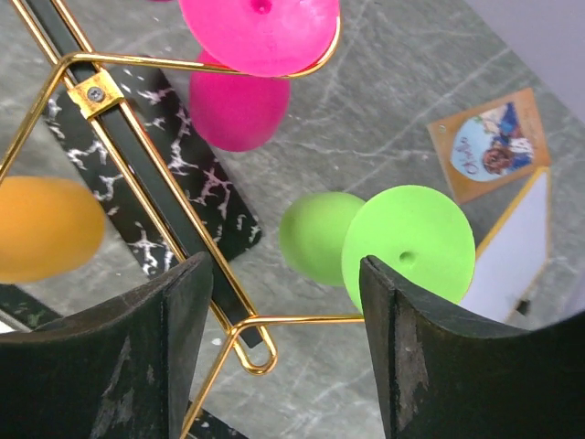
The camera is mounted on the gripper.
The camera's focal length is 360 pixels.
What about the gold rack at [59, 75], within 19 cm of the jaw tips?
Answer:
yes
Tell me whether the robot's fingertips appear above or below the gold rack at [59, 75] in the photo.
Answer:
below
